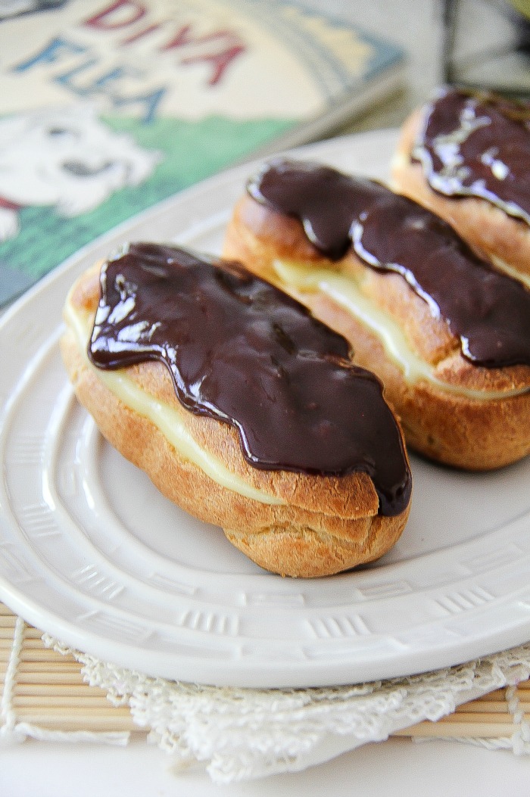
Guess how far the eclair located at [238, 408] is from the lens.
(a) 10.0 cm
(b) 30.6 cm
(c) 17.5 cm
(b) 30.6 cm
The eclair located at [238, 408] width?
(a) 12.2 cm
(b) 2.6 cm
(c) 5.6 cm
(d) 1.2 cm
(c) 5.6 cm
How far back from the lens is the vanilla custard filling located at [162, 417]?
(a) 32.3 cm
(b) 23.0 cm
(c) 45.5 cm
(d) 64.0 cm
(a) 32.3 cm
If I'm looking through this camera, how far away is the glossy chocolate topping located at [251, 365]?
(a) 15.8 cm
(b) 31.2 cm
(b) 31.2 cm
